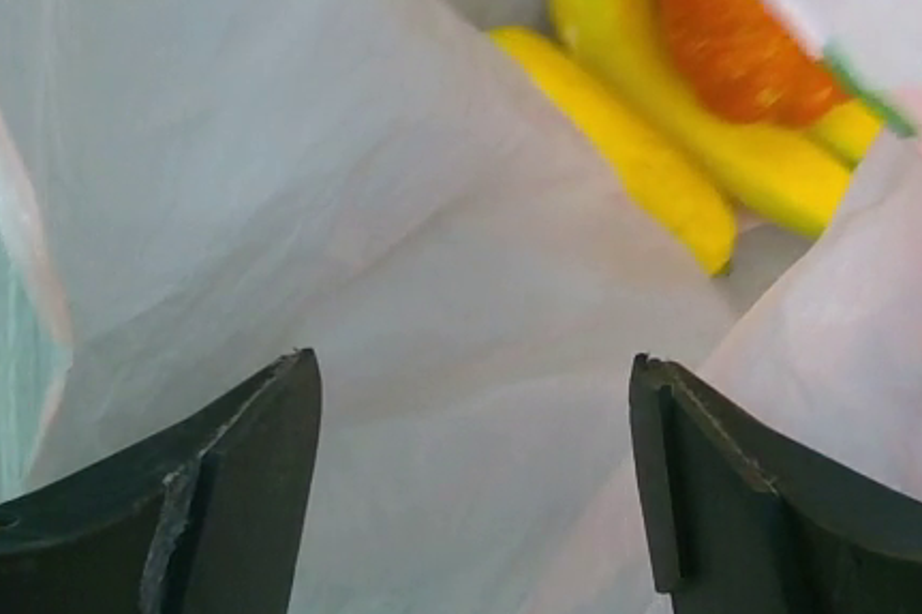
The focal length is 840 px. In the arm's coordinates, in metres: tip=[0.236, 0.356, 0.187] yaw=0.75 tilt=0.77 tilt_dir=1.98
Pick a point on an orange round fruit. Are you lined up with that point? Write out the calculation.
Orange round fruit: at (736, 22)
Spot straight below the gripper: (341, 254)
Gap right in the picture ≈ 0.108 m
Gap up in the picture ≈ 0.079 m
Picture right, in the arm's axes = (cos(yaw), sin(yaw)) = (cos(0.75), sin(0.75)) = (0.732, 0.682)
Picture up, in the arm's axes = (-sin(yaw), cos(yaw)) = (-0.682, 0.732)
Move = gap right × picture right + gap up × picture up = 0.108 × (0.732, 0.682) + 0.079 × (-0.682, 0.732) = (0.025, 0.131) m
Goal = tip + move = (0.236, 0.356) + (0.025, 0.131) = (0.261, 0.487) m
Length of the move = √(0.025² + 0.131²) = 0.133 m
Lined up (within 0.02 m)? 0.133 ≥ 0.02, so no
